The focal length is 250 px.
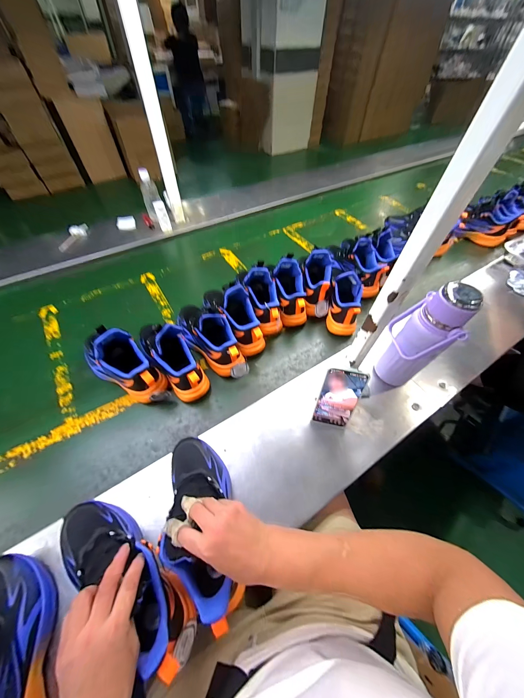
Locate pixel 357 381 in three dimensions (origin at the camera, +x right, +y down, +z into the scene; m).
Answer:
(0.174, 0.060, 0.452)

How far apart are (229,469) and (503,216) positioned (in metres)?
1.341

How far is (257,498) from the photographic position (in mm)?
465

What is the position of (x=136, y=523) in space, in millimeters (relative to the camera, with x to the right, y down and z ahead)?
(-215, 299, 422)

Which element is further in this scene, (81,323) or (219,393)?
(81,323)

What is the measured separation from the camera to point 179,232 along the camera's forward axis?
101.9 cm

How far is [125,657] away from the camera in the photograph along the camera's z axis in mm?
255

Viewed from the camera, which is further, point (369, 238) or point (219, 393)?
point (369, 238)

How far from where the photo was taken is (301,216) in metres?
1.099

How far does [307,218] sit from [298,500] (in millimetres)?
1079

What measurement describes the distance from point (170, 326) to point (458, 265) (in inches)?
42.37

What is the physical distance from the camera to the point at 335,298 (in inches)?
26.75

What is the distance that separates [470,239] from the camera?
1003 mm

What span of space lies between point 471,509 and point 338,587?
117.1 centimetres

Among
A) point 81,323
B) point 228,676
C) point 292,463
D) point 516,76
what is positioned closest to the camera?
point 516,76

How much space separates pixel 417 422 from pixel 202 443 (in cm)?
46.3

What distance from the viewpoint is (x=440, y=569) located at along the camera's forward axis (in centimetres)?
23.9

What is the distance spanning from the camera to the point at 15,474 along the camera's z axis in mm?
495

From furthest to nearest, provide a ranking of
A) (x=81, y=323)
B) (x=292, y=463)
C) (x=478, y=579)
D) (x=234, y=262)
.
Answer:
(x=234, y=262), (x=81, y=323), (x=292, y=463), (x=478, y=579)

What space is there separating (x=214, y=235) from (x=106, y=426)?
32.48 inches

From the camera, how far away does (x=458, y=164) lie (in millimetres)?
206

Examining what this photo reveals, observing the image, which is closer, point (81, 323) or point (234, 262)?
point (81, 323)

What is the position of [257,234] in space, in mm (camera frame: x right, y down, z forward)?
(-18, -474, 1023)
